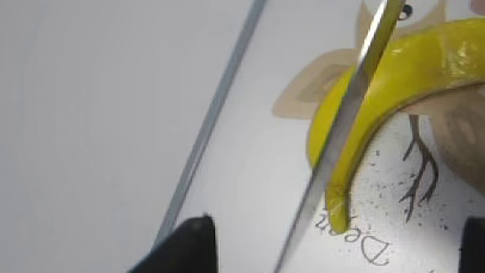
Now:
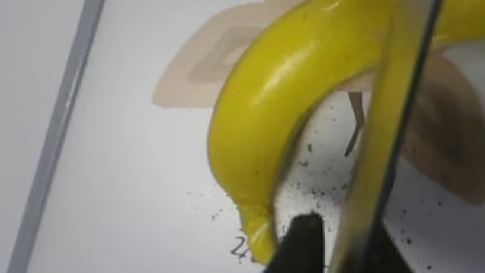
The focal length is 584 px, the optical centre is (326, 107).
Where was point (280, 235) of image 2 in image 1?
[351, 215]
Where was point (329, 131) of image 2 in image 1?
[392, 141]
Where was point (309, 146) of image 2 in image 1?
[377, 152]
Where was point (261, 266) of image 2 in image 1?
[336, 236]
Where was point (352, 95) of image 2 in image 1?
[411, 116]
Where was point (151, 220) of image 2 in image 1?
[262, 196]
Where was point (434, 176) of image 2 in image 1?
[468, 180]
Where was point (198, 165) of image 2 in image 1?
[298, 159]
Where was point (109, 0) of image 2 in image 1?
[251, 43]
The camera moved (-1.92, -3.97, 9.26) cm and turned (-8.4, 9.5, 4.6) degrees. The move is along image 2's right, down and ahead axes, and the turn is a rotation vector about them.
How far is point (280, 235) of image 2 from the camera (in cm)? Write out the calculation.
Match in image 1: (351, 215)
Lens distortion: small
Corrected for the turn = (351, 215) rotated by (8.4, -9.5, -4.6) degrees = (259, 130)
Shift in y = 130 - 235 = -105 px
Pixels from centre = 130 - 107 = 23 px
Depth = (focal length · move down - pixels from centre · move ahead) / shift = (584 · (-3.97) - 23 · 9.26) / (-105) = (-2318.48 - 212.98) / (-105) = -2531.46 / (-105) = 24.1 cm
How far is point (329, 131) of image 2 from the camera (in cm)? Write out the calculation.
Match in image 1: (392, 141)
Lens distortion: small
Corrected for the turn = (392, 141) rotated by (8.4, -9.5, -4.6) degrees = (294, 54)
Shift in y = 54 - 131 = -77 px
Pixels from centre = 54 - 107 = -53 px
Depth = (focal length · move down - pixels from centre · move ahead) / shift = (584 · (-3.97) - (-53) · 9.26) / (-77) = (-2318.48 - (-490.78)) / (-77) = -1827.7 / (-77) = 23.7 cm
